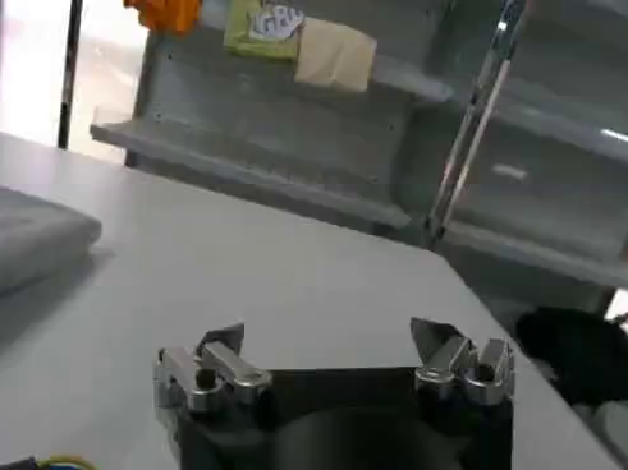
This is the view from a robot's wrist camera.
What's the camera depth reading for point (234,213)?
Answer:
approx. 581 millimetres
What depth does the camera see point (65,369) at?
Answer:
approx. 229 millimetres
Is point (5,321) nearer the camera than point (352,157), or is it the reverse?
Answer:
point (5,321)
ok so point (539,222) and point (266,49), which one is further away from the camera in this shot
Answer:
point (539,222)
